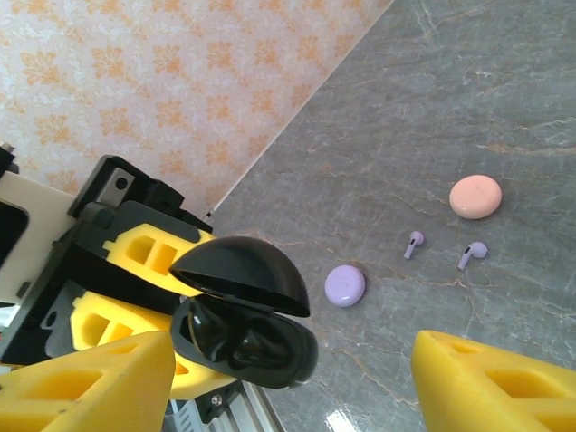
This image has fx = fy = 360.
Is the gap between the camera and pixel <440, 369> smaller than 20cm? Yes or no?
Yes
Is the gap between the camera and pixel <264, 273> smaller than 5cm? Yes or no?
No
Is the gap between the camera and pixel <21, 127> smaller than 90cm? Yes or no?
Yes
